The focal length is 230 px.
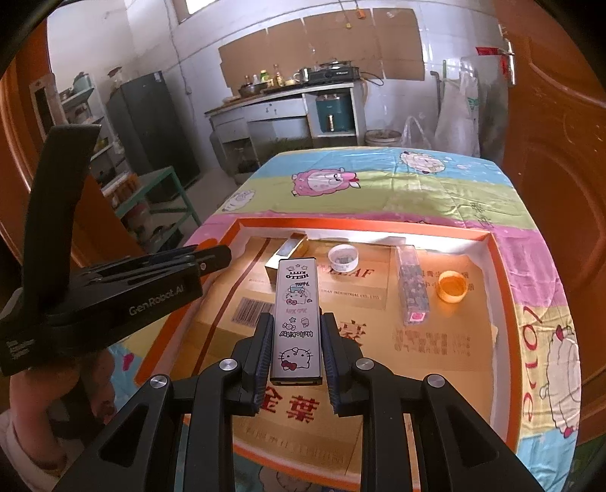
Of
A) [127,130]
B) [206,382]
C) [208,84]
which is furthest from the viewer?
[208,84]

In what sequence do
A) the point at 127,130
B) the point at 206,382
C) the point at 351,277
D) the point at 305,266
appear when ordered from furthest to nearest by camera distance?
the point at 127,130 > the point at 351,277 > the point at 305,266 > the point at 206,382

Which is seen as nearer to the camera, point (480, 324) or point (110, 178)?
point (480, 324)

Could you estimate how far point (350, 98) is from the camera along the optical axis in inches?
50.06

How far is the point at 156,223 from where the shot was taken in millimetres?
1824

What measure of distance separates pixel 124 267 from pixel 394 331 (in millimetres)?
217

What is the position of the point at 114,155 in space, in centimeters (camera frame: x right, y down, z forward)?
(-181.3, -102.1, 160.0)

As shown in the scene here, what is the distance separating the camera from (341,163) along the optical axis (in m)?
0.43

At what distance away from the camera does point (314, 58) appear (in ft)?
4.54

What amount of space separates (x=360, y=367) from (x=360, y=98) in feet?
5.72

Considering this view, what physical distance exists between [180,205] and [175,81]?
1571mm

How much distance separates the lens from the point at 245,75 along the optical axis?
64.72 inches

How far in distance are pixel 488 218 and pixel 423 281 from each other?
184 mm

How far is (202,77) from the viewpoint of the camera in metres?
1.75

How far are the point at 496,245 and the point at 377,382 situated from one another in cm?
20.0

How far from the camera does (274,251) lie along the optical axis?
274 mm

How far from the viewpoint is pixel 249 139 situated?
1.71 metres

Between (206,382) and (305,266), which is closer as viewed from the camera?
(206,382)

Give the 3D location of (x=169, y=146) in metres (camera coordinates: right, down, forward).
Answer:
(-1.415, -1.240, 2.065)

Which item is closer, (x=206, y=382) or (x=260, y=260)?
(x=206, y=382)

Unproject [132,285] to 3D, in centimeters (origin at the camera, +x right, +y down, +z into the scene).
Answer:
(-7.2, 1.1, 8.2)

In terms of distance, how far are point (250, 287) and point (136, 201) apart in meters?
1.33

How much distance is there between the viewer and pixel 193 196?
2.14 m
